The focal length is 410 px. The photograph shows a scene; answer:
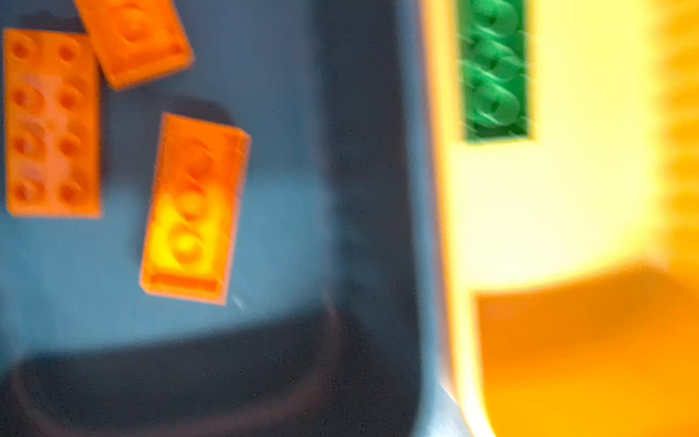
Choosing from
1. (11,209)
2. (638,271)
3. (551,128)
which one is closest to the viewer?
(11,209)

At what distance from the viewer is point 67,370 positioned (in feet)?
0.487

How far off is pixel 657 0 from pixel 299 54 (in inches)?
6.88

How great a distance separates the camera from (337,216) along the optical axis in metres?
0.180

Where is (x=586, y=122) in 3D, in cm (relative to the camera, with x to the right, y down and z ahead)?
(11.1, -4.3, 22.9)

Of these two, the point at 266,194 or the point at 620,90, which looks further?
the point at 620,90

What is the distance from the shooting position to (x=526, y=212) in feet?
0.721

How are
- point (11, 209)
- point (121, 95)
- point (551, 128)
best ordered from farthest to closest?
point (551, 128) > point (121, 95) > point (11, 209)

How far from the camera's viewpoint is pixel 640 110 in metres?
0.238

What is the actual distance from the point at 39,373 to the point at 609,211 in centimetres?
27.4

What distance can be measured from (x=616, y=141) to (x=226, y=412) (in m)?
0.225

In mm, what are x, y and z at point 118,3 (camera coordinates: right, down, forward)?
(-85, -74, 139)

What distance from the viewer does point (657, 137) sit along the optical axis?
0.778 feet

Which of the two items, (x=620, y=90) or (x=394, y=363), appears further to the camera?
(x=620, y=90)

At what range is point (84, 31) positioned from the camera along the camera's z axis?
14.6 centimetres

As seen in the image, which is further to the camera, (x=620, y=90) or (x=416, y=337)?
(x=620, y=90)

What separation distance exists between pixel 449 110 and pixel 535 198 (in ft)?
0.357

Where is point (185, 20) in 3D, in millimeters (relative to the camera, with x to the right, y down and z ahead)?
(-67, -75, 159)

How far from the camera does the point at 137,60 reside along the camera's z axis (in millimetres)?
144

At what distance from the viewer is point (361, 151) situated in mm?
157

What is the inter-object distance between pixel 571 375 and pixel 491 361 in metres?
0.037

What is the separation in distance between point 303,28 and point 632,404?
7.98 inches

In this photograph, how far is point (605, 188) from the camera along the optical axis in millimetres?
235
